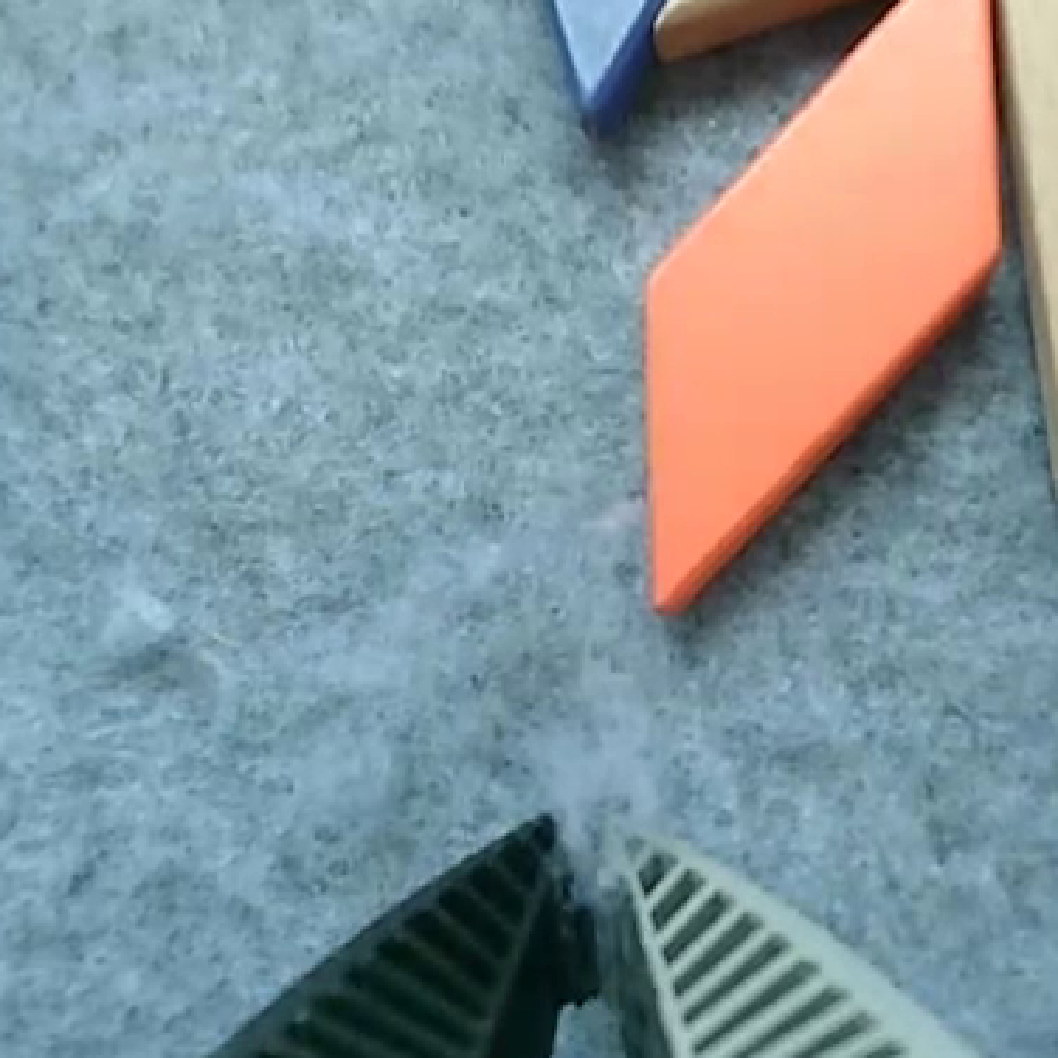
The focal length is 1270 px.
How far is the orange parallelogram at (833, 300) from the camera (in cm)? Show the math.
Real span ≈ 2.5 cm
Edge pixels: (721, 198), (906, 367)
Apparent span = √((906 − 721)² + (367 − 198)²) = 251 px
Depth = focal length × real span / apparent span = 1270 × 2.5 / 251 = 12.6 cm
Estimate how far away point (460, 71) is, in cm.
14.3
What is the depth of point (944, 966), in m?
0.13
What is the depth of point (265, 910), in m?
0.14
